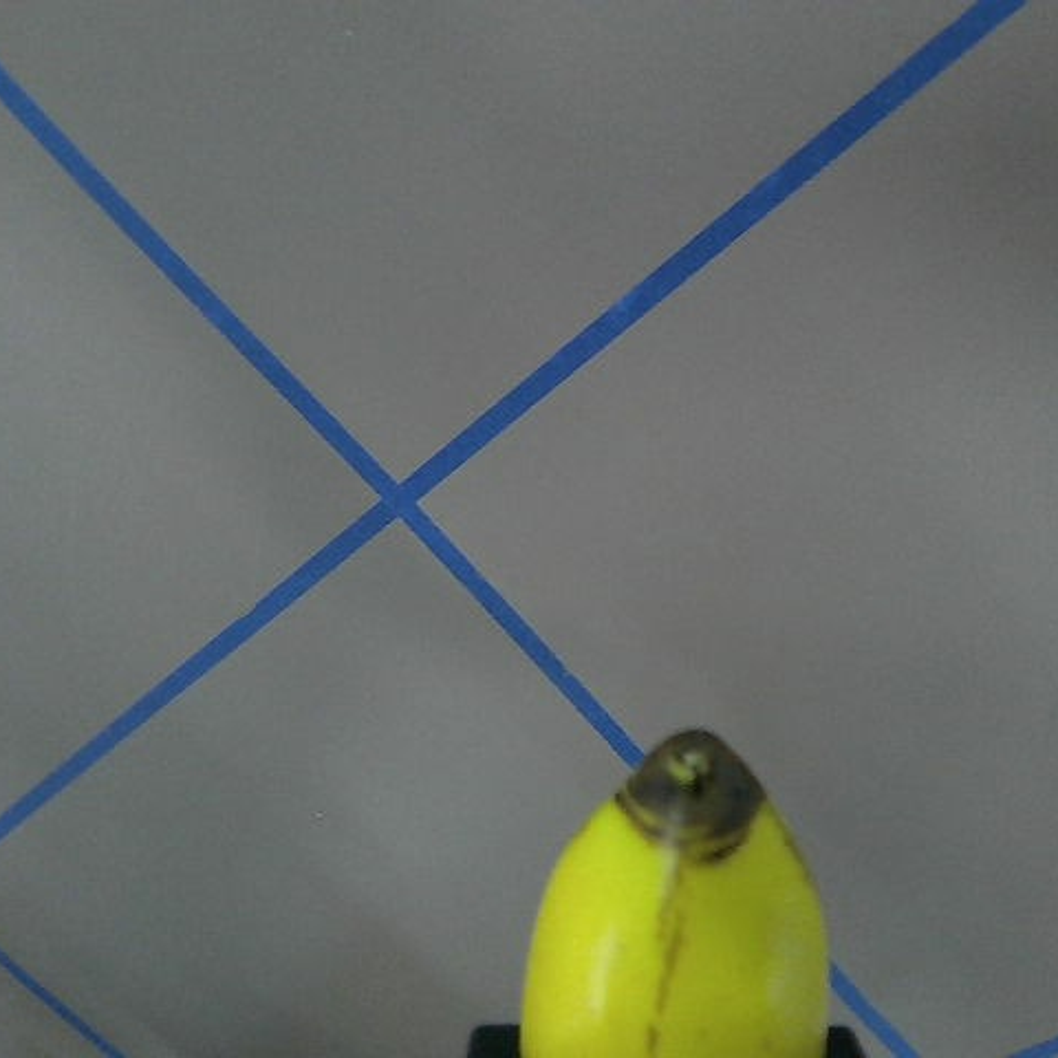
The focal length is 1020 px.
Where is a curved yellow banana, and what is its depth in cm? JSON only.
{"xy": [677, 946], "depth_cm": 14.1}
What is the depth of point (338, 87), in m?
0.357
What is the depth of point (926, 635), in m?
0.404
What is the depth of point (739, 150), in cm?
34.4
